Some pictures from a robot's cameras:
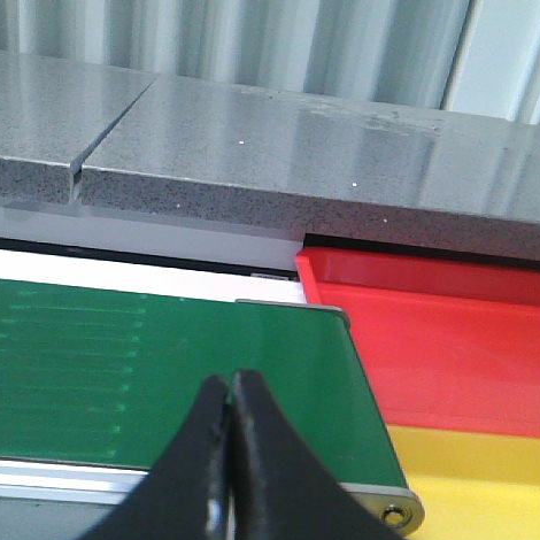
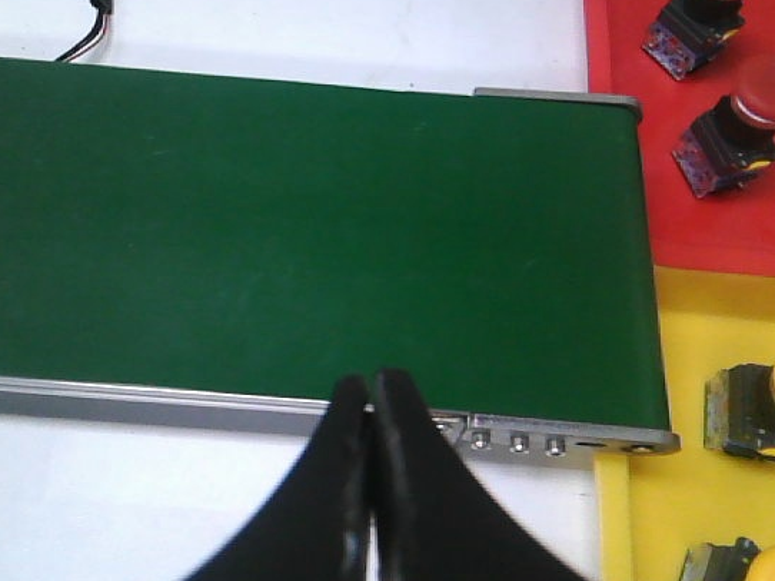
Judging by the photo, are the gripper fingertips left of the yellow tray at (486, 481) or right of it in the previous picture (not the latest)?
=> Left.
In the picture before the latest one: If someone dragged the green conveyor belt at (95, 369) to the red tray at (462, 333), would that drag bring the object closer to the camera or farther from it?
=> Farther.
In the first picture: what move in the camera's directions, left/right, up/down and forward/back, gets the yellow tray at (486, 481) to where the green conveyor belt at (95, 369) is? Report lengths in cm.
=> 22.8 cm to the left, 7.8 cm up and 5.0 cm back.
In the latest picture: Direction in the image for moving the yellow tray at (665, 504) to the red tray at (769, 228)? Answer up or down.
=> Up.
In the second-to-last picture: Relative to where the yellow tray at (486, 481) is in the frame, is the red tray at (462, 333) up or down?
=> Up.
